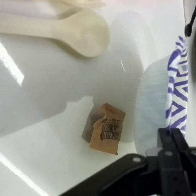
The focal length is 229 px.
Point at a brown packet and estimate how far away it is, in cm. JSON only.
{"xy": [108, 132], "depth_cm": 22.7}
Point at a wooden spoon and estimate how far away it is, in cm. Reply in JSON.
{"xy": [83, 33], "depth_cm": 18.2}
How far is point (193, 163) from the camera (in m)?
0.116
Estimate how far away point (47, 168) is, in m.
0.185
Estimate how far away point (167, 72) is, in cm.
17.0
